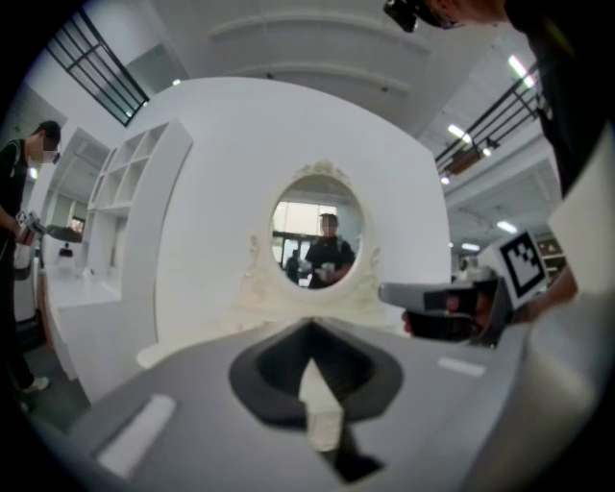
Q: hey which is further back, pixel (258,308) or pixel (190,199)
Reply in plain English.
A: Pixel (190,199), I'd say.
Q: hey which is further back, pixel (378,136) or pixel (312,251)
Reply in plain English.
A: Pixel (378,136), I'd say.
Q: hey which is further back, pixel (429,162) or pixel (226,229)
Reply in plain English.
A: Pixel (429,162), I'd say.
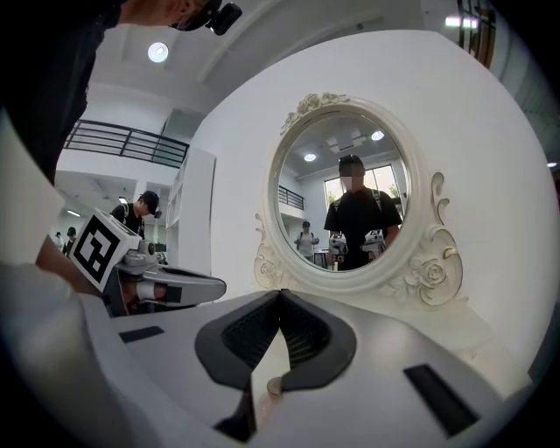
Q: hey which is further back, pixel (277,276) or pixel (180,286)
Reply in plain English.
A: Pixel (277,276), I'd say.
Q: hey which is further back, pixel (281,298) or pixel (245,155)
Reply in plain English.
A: Pixel (245,155), I'd say.
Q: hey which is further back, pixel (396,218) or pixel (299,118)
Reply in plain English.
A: Pixel (299,118), I'd say.
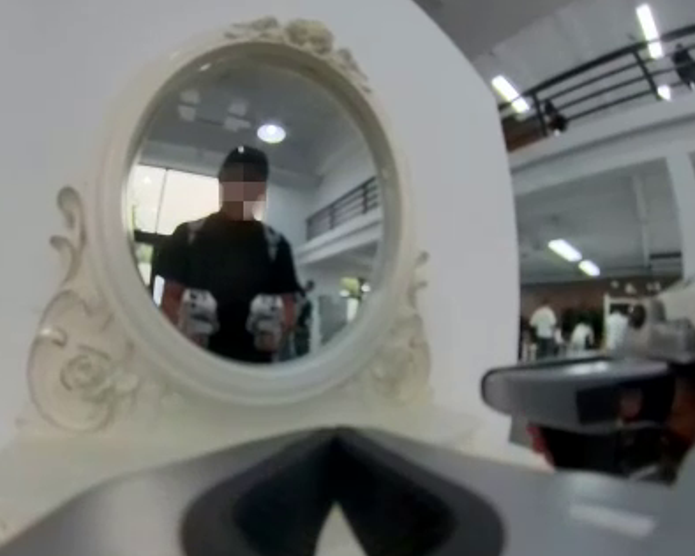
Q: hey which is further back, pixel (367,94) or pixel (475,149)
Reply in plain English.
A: Pixel (475,149), I'd say.
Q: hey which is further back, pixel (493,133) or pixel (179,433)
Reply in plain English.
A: Pixel (493,133), I'd say.
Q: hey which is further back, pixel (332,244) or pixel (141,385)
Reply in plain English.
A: Pixel (332,244), I'd say.
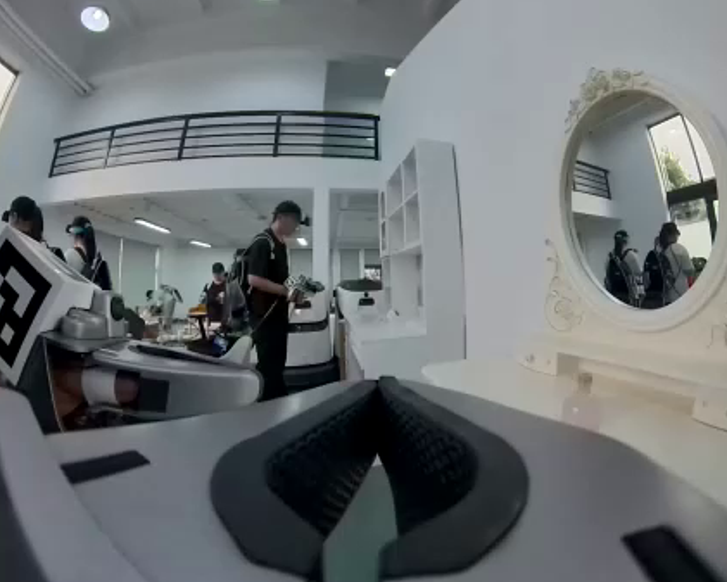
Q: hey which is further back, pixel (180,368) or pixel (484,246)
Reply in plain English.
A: Pixel (484,246), I'd say.
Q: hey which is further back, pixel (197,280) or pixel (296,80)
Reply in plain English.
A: Pixel (197,280), I'd say.
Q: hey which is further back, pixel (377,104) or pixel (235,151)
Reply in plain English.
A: Pixel (377,104), I'd say.
